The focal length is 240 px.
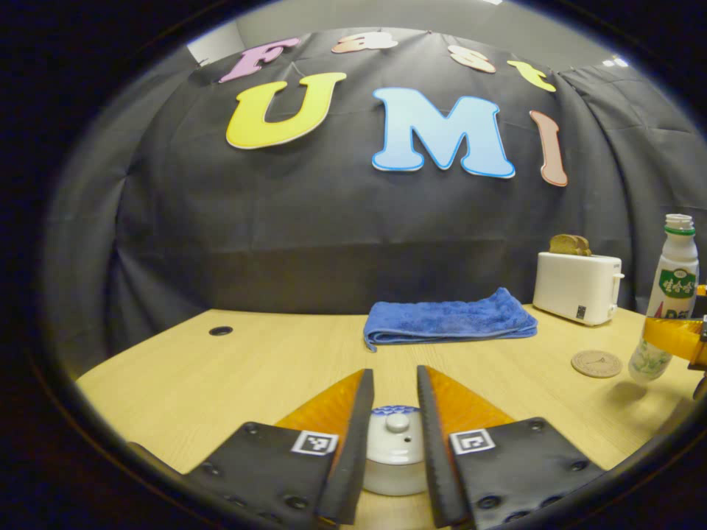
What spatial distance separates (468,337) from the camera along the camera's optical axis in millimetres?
364

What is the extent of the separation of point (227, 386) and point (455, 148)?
714mm

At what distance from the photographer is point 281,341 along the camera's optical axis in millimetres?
418

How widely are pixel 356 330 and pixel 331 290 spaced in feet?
0.441

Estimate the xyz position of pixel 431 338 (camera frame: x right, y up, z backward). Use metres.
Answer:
(0.135, -0.149, -0.379)

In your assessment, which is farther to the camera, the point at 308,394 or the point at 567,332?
the point at 567,332

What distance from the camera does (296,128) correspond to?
1.657ft

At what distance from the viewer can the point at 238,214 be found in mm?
533

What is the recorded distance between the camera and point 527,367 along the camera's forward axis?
0.765 ft

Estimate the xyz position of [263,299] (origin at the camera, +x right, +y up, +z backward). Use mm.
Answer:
(-236, -100, -573)

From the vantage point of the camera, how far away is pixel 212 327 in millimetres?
473

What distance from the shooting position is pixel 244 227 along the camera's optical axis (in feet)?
1.761

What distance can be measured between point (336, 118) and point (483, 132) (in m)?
0.397

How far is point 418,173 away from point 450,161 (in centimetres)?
9.3

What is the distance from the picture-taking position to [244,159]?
0.518m

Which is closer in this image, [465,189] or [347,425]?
[347,425]

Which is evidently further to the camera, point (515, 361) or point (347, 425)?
point (515, 361)

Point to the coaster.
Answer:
(595, 364)
